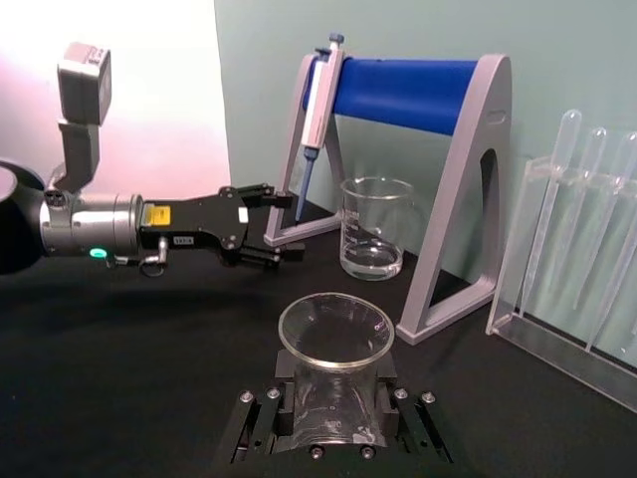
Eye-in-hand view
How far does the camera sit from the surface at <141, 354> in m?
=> 0.380
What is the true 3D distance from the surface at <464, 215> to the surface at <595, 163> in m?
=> 0.188
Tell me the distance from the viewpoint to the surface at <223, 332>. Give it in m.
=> 0.412
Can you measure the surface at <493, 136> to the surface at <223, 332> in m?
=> 0.327
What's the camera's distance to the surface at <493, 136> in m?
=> 0.356
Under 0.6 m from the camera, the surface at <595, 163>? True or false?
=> True
